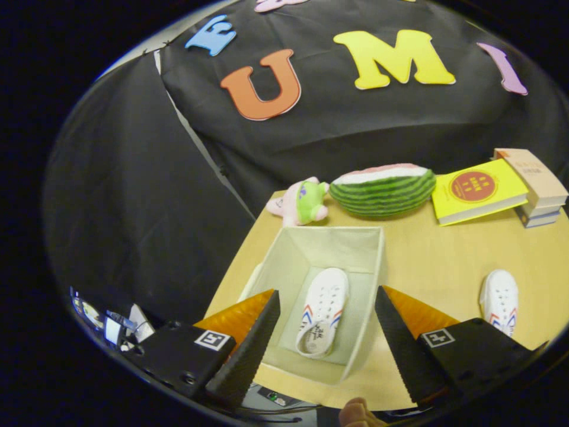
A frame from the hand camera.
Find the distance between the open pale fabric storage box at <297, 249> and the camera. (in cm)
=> approximately 39 cm
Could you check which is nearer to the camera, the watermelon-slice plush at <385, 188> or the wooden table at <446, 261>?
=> the wooden table
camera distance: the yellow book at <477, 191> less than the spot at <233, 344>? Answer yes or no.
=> no
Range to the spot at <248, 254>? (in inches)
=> approximately 24 in
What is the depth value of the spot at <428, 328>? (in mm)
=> approximately 61 mm
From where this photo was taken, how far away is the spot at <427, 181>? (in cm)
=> approximately 38 cm
